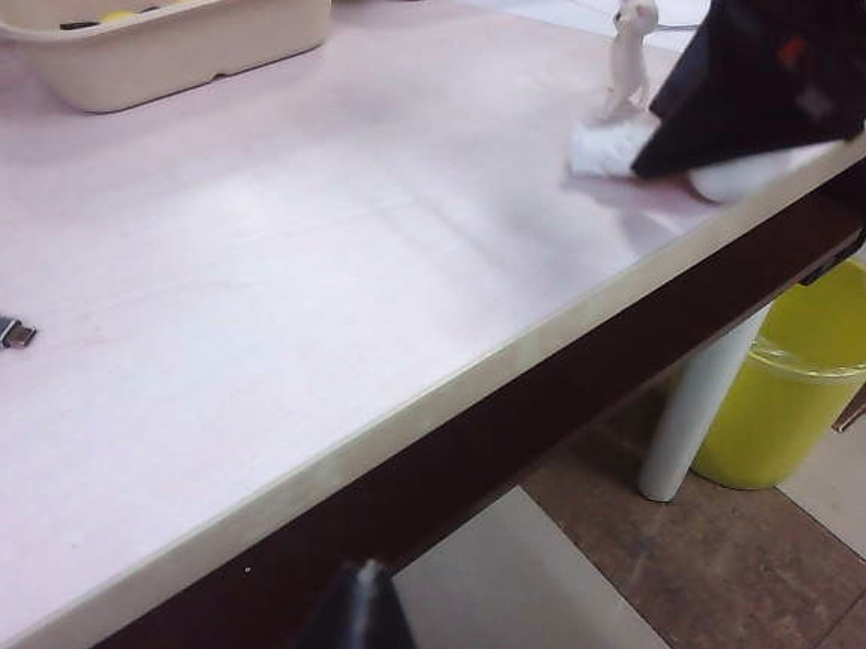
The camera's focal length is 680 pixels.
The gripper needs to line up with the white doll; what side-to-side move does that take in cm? 9.8 centimeters to the right
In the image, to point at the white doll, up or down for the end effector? up
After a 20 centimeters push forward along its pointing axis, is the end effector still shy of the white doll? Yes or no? yes
